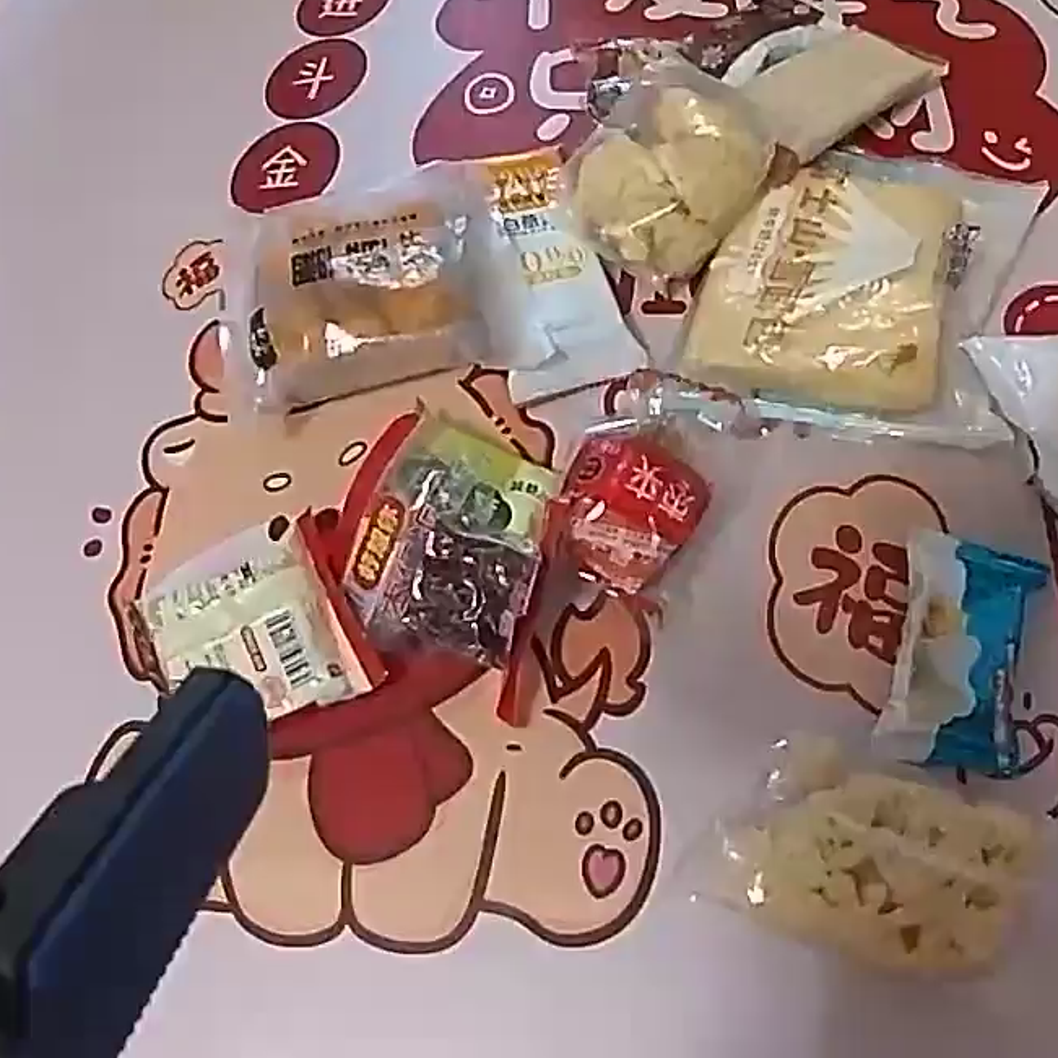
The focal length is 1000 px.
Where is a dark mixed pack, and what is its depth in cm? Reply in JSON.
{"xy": [449, 550], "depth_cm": 31.3}
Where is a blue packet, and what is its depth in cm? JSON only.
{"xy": [969, 655], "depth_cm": 30.6}
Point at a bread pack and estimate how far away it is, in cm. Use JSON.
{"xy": [359, 298], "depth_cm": 35.5}
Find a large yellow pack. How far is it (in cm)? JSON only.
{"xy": [831, 290], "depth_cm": 36.5}
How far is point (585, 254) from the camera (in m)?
0.394
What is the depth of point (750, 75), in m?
0.457
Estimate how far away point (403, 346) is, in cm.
36.0
